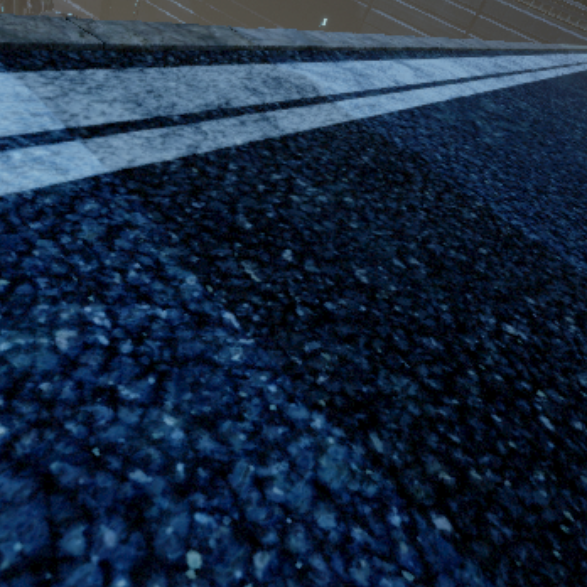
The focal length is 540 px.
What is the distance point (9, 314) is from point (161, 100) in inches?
55.2

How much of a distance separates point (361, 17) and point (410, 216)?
37608 millimetres

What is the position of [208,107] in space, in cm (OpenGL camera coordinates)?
(-37, 76, -226)

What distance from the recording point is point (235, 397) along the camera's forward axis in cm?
105

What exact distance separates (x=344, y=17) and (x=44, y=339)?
3963 centimetres

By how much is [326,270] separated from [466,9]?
36401 millimetres

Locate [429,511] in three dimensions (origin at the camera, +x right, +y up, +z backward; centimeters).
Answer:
(24, -41, -104)

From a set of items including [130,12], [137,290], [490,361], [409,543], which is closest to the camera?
[409,543]

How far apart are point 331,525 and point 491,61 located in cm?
731

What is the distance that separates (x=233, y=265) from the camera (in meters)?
1.41

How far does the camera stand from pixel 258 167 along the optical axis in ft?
6.48

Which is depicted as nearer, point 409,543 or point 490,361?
point 409,543

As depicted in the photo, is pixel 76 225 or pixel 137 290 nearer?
pixel 137 290

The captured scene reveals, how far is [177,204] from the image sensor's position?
1.54 metres

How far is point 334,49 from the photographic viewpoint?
422 centimetres

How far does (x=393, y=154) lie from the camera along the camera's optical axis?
272 centimetres

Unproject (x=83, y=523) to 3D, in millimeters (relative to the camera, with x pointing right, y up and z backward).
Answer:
(-303, -334, -717)

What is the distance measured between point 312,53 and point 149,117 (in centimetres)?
230

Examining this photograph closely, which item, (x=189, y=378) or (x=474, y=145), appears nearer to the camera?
(x=189, y=378)

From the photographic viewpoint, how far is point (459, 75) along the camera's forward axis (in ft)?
17.7

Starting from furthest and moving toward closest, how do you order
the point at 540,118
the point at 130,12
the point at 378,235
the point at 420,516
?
the point at 130,12, the point at 540,118, the point at 378,235, the point at 420,516

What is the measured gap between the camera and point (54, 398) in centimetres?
86

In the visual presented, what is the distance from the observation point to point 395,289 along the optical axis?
65.8 inches
